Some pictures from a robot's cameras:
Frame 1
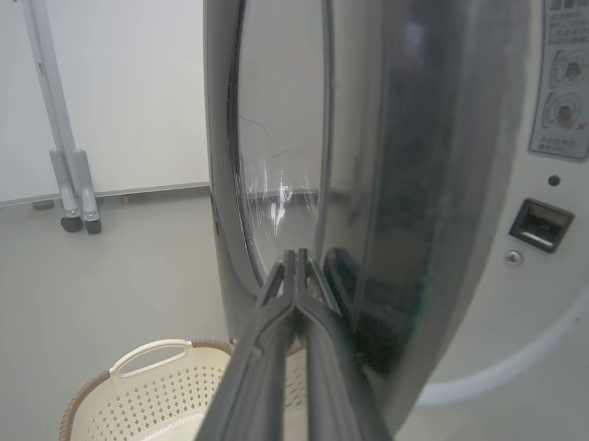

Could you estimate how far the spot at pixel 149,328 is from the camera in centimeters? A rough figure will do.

Approximately 64 centimetres.

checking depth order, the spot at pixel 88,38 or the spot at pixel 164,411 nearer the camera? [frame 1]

The spot at pixel 164,411.

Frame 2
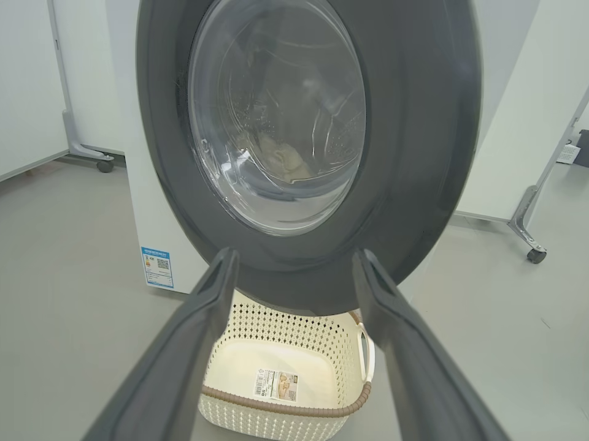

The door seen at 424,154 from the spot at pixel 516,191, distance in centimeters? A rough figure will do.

Approximately 113 centimetres.

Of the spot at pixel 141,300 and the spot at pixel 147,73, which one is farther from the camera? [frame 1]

The spot at pixel 147,73.

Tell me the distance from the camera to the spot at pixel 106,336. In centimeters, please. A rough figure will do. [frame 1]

Approximately 61 centimetres.

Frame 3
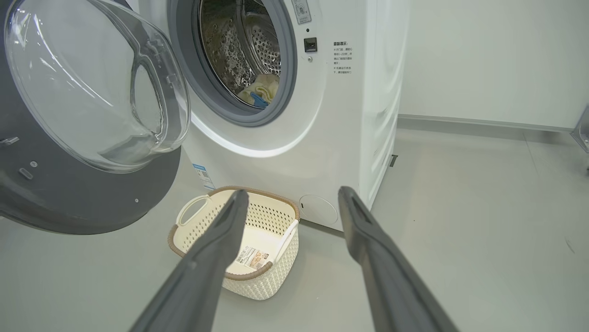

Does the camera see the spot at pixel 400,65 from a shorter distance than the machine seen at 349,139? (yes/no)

No.

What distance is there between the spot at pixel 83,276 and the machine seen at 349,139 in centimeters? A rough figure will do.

Approximately 81 centimetres.

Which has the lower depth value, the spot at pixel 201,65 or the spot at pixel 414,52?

The spot at pixel 201,65.

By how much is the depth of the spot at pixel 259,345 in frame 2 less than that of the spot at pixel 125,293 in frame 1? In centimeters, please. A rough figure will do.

13 centimetres.

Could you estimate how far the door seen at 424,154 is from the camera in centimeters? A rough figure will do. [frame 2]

Approximately 23 centimetres.

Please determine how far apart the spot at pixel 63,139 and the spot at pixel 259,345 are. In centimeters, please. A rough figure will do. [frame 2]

Approximately 107 centimetres.

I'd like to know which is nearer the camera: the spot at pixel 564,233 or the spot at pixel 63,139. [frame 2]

The spot at pixel 63,139.

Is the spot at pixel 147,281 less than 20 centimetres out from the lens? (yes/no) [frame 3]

No.

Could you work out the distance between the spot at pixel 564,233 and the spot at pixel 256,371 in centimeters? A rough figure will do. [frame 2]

Approximately 144 centimetres.

